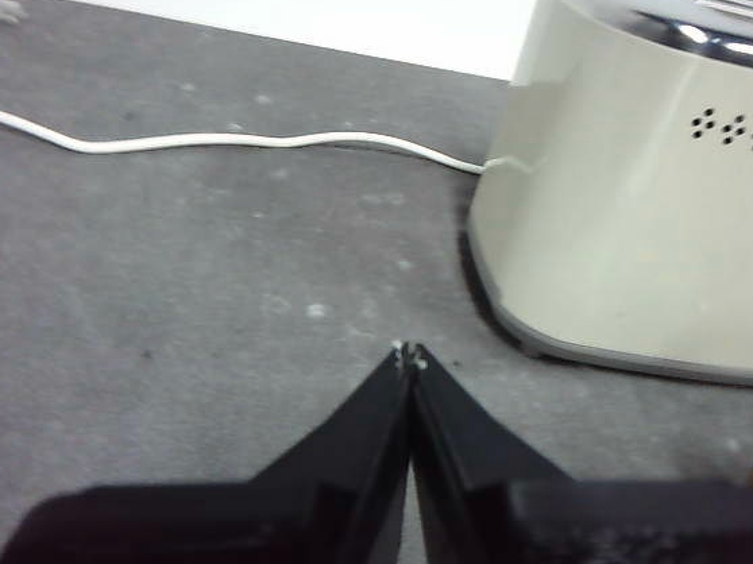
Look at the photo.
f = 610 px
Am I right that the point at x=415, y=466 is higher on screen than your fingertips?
no
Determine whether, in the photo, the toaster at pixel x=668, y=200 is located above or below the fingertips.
above
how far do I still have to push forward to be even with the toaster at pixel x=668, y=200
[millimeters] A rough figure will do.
133 mm
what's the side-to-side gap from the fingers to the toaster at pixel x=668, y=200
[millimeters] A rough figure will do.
right: 109 mm
